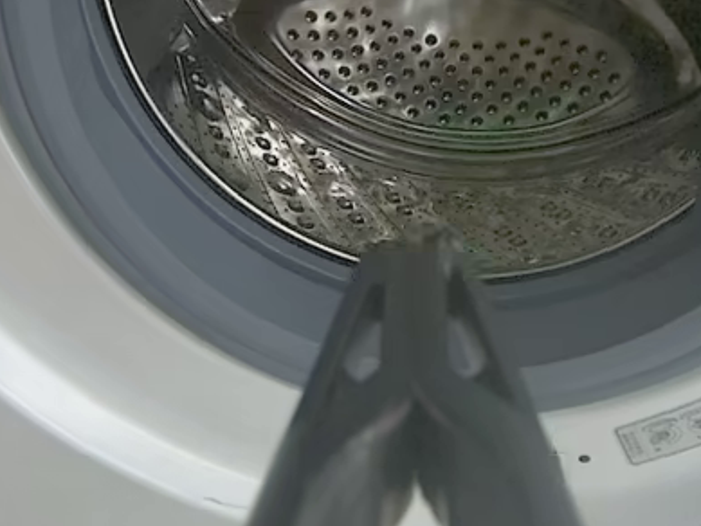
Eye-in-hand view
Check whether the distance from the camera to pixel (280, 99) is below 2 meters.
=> Yes
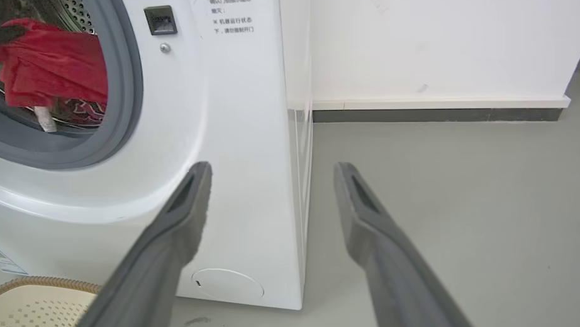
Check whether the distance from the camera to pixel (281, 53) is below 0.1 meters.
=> No
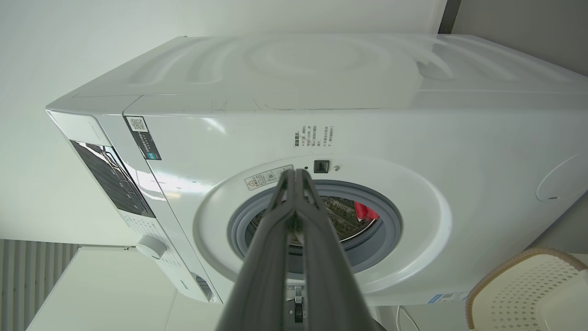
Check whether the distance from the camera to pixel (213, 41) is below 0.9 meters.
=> Yes
